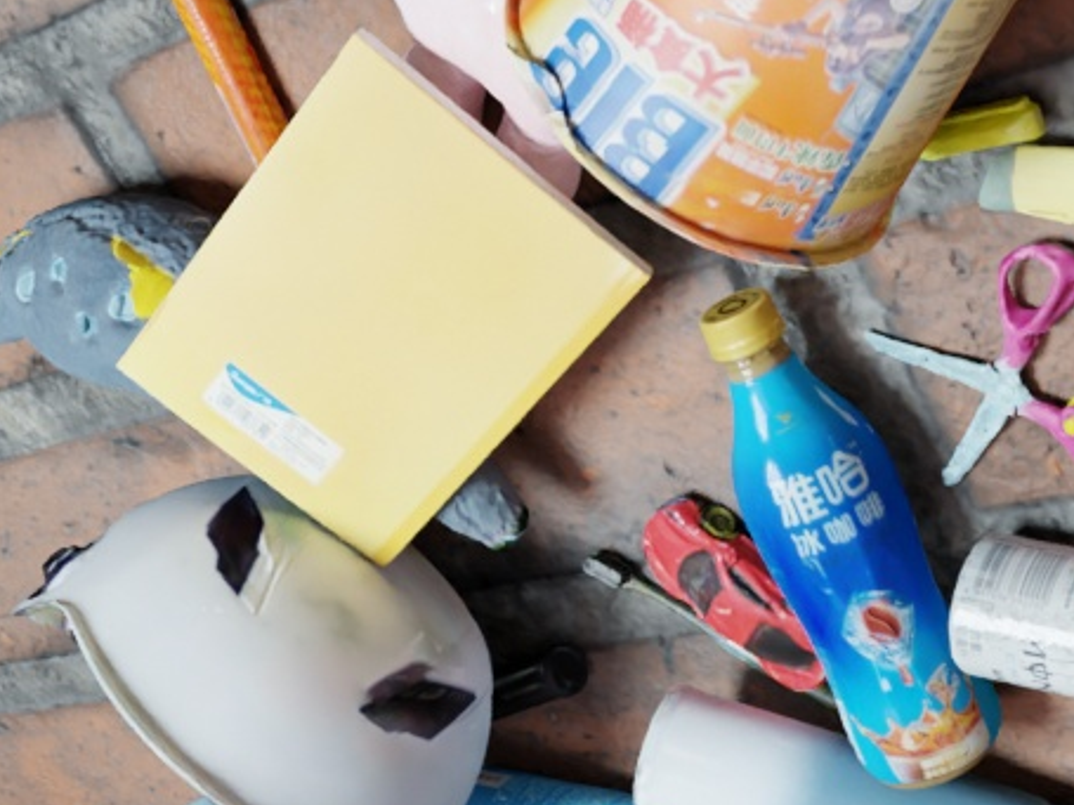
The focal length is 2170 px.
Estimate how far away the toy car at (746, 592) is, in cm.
95.4
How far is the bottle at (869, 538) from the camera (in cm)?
87.7
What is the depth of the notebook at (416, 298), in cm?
88.3
